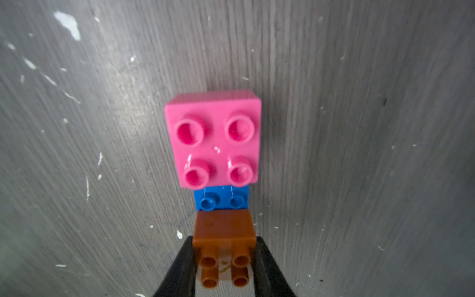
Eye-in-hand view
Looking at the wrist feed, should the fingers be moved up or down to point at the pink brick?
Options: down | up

up

